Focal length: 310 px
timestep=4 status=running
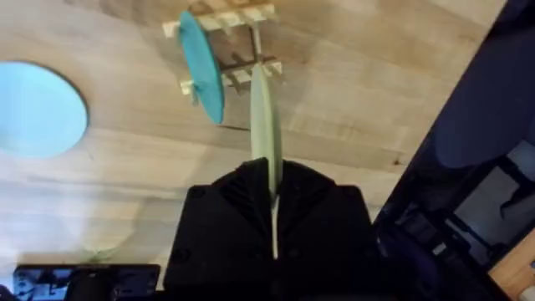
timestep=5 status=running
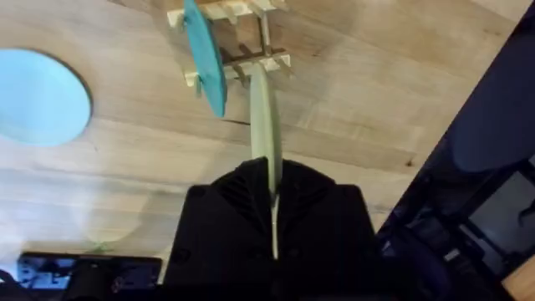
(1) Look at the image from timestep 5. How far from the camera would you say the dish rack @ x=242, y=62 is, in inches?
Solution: Around 14.2 inches
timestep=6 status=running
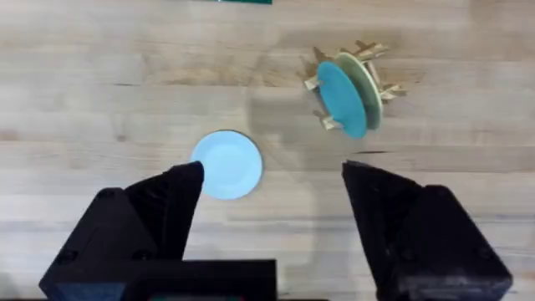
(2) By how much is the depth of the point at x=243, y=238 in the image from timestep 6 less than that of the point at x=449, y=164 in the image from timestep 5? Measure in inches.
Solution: 52.6 inches
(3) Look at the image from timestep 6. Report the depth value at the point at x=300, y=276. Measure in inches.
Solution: Around 21.5 inches
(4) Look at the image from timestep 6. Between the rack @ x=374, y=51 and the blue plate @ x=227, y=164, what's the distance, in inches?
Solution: Around 11.1 inches
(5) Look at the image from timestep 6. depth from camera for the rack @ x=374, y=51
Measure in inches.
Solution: Around 17.7 inches
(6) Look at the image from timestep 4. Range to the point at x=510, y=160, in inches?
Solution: Around 48.3 inches
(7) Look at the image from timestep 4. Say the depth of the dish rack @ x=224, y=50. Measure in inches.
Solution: Around 14.6 inches
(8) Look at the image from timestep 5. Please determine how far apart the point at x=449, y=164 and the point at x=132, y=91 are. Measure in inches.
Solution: Around 77.5 inches
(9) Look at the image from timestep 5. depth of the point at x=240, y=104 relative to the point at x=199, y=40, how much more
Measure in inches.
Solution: Around 4.0 inches
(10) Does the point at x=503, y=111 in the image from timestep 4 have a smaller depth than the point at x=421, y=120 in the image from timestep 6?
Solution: No
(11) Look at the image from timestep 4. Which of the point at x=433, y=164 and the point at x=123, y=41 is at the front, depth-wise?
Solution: The point at x=123, y=41
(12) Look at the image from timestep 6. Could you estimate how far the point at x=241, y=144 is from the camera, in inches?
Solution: Around 19.1 inches
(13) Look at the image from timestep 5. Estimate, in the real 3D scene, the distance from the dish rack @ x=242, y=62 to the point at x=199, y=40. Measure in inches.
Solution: Around 2.8 inches
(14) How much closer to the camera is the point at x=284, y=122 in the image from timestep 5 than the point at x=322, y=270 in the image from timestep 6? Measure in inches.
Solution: 4.5 inches
